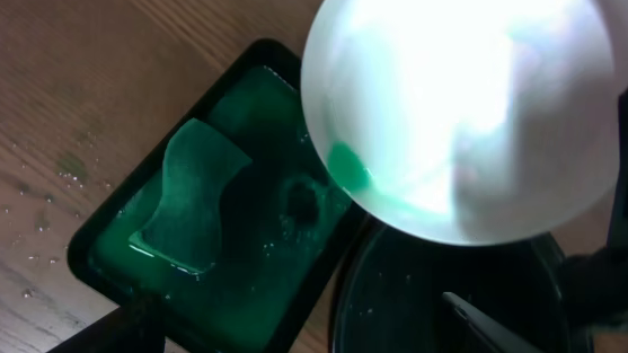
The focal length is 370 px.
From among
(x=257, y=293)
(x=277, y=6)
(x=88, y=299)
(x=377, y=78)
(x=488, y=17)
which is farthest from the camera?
(x=277, y=6)

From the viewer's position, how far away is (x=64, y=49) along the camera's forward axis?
31.3cm

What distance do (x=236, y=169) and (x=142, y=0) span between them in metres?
0.191

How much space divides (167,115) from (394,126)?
8.51 inches

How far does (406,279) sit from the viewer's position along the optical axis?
15.54 inches

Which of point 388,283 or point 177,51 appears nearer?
point 177,51

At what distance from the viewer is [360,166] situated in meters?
0.239

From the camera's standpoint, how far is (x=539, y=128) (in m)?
0.205

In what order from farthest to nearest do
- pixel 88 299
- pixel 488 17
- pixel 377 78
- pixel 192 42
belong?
pixel 192 42
pixel 88 299
pixel 377 78
pixel 488 17

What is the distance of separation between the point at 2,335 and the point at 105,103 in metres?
0.196

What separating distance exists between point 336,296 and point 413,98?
21.9cm

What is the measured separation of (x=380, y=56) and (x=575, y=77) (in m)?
0.100

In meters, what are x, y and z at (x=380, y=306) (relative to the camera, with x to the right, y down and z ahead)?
(0.068, 0.133, 0.375)

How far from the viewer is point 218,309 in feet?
1.034

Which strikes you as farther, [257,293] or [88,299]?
[257,293]

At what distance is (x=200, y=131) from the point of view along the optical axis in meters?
0.309

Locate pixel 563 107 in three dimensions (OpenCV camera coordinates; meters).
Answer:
(0.130, -0.036, 0.196)

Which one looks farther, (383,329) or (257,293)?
(383,329)

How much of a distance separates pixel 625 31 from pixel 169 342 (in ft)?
1.156

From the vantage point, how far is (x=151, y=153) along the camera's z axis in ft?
1.031

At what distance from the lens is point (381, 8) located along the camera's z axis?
211 millimetres

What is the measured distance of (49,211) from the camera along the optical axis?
0.923ft

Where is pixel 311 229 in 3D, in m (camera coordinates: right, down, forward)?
(-0.003, 0.053, 0.366)
